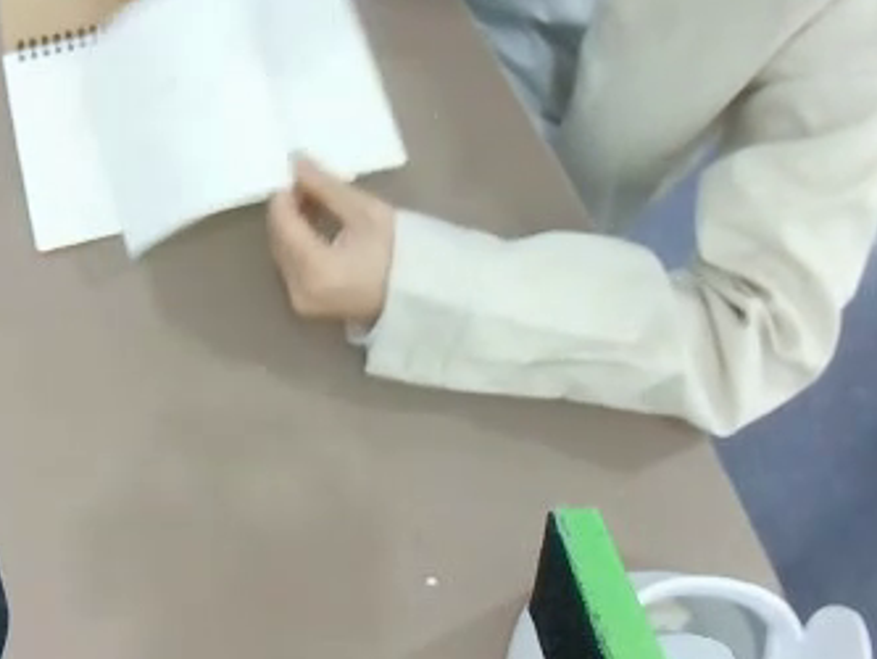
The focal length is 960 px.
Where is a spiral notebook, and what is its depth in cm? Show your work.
Pixel: (167, 104)
Edge pixels: (6, 88), (353, 13)
Size in the image = sqrt((353 - 6)**2 + (88 - 13)**2) = 355 px
Real size ~ 24.1 cm
Depth = focal length * real size / size in the image = 960 * 24.1 / 355 = 65.2 cm
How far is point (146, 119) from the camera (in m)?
0.59
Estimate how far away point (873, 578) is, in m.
1.56
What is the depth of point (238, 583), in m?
0.55
